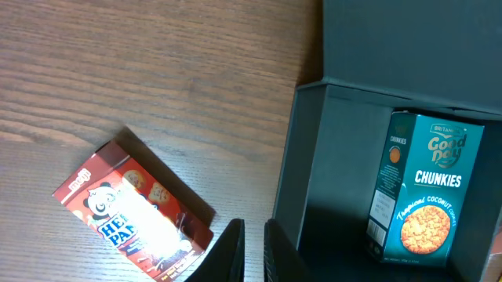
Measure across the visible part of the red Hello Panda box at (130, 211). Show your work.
Physical span: about 13.8 cm
Edges: (81, 166), (188, 265)
Apparent span = sqrt((188 - 81)^2 + (265 - 166)^2) = 146 px
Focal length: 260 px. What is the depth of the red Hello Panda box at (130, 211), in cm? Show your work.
Distance from the camera = focal length * physical span / apparent span = 260 * 13.8 / 146 = 24.6 cm
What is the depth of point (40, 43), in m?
0.247
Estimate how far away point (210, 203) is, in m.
0.288
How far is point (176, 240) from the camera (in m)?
0.248
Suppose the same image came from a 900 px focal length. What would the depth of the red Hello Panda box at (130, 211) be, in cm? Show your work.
Distance from the camera = focal length * physical span / apparent span = 900 * 13.8 / 146 = 85.1 cm
